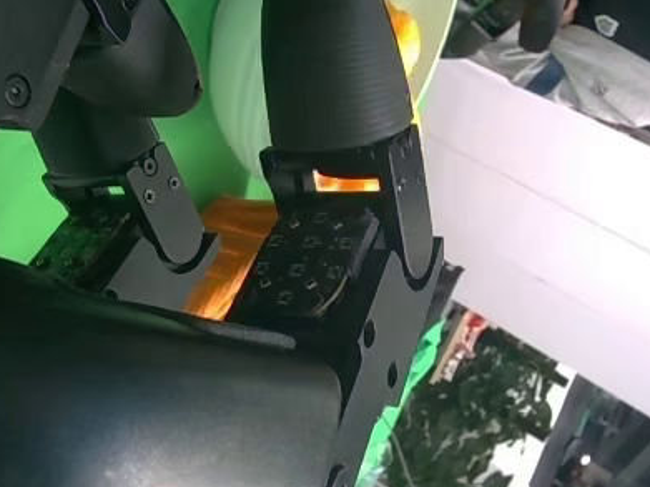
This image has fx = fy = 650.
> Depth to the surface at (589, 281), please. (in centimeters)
about 246.2 cm
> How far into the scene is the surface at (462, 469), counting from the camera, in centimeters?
about 396.0 cm
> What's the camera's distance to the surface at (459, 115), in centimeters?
about 246.5 cm
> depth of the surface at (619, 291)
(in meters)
about 2.409 m
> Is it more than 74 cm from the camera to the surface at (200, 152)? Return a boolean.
false
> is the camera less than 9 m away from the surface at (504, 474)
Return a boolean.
true
